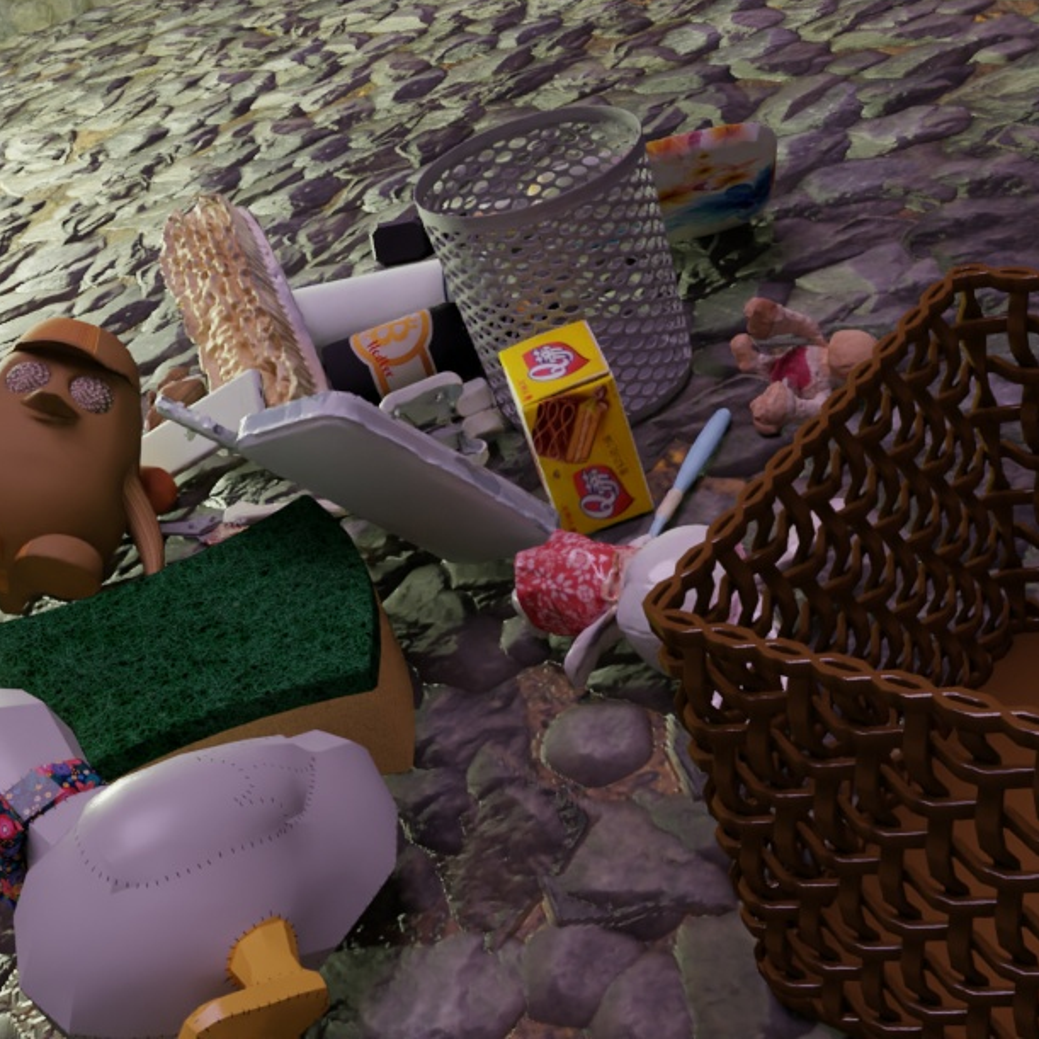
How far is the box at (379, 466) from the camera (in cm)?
93.8
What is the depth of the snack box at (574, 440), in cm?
98.1
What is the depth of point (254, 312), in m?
1.195
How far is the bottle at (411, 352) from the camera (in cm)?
119.0
